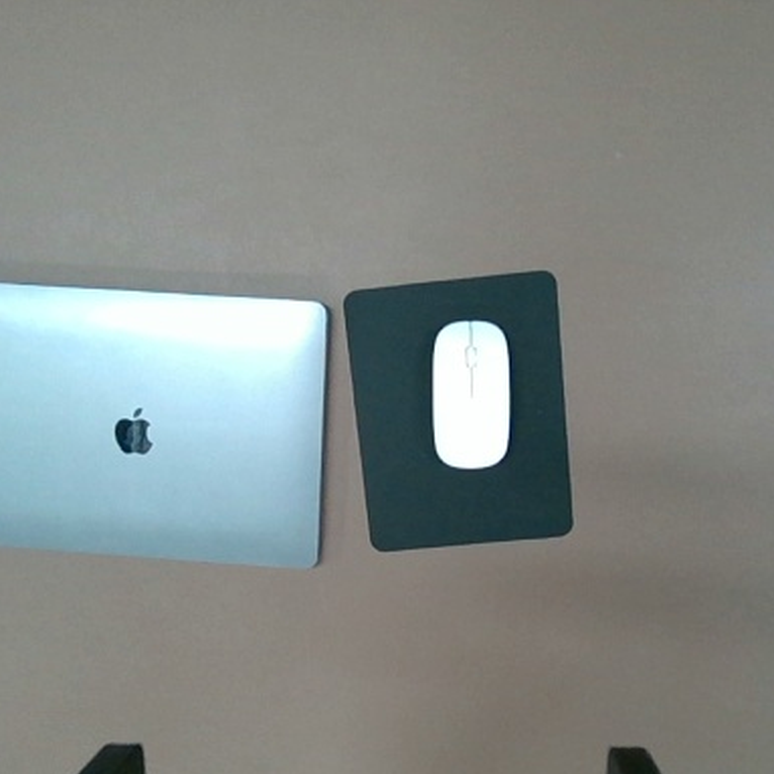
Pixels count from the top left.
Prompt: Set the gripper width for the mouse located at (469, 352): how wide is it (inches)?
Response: 2.2 in

